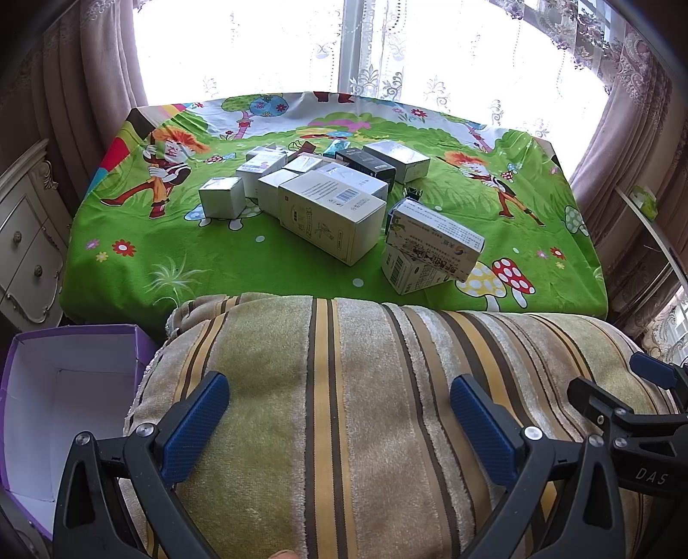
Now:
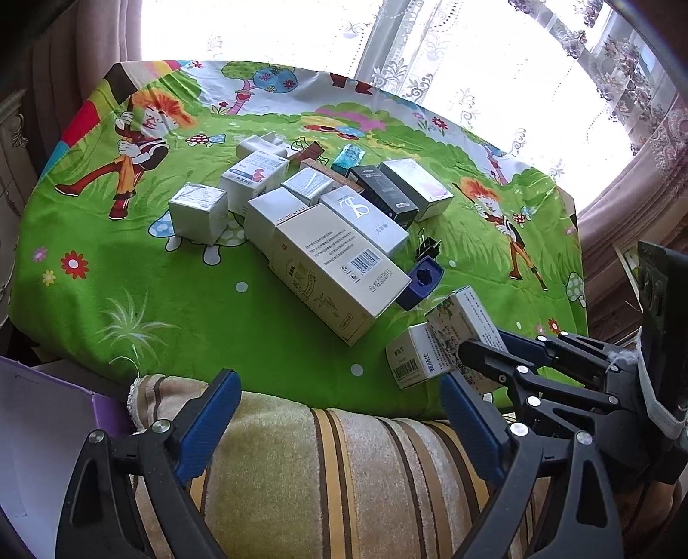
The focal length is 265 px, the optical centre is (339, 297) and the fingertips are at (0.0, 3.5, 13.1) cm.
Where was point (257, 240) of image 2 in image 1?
[269, 207]
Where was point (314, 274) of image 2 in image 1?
[310, 209]
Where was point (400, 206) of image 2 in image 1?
[378, 167]
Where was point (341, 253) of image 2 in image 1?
[328, 193]
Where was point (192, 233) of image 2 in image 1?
[219, 213]
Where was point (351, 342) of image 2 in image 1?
[350, 262]
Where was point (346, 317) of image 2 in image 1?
[338, 234]
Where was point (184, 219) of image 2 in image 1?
[212, 202]
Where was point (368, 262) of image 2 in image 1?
[349, 195]
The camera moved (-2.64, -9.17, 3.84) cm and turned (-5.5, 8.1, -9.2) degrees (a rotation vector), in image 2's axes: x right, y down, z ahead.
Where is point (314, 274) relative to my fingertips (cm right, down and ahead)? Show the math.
In image 1: (310, 209)
Lens distortion: small
Without the rotation = (310, 209) rotated by (5.5, -8.1, 9.2) degrees = (287, 171)
Disparity in y = 171 − 274 = -103 px
Pixels from centre = 171 − 297 = -126 px
Depth = (focal length × move down − pixels from centre × move ahead) / disparity = (265 × (-9.17) − (-126) × 3.84) / (-103) = (-2430.05 − (-483.84)) / (-103) = -1946.21 / (-103) = 18.9 cm
Right of the camera = (x − centre x) × depth / focal length = (314 − 339) × 18.9 / 265 = -1.8 cm
Down from the camera = (y − centre y) × depth / focal length = (274 − 297) × 18.9 / 265 = -1.6 cm
From the fingertips = (right, down, depth) − fingertips = (-1.8, -1.6, 18.9) − (0.0, 3.5, 13.1) = (-1.8, -5.1, 5.8) cm
Between the fingers? no
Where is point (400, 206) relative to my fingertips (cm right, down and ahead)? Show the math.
In image 1: (378, 167)
Lens distortion: too large to triangulate
Depth ≈ 25.4 cm
Right of the camera ≈ 6.2 cm
Down from the camera ≈ -9.2 cm
From the fingertips = (right, down, depth) − fingertips = (6.2, -9.2, 25.4) − (0.0, 3.5, 13.1) = (6.2, -12.7, 12.3) cm
Between the fingers? no
